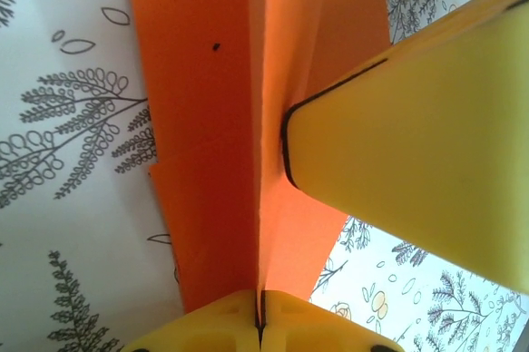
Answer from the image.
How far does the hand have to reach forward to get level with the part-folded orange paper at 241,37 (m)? 0.023
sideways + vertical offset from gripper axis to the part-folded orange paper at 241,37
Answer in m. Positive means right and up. (-0.005, 0.065)
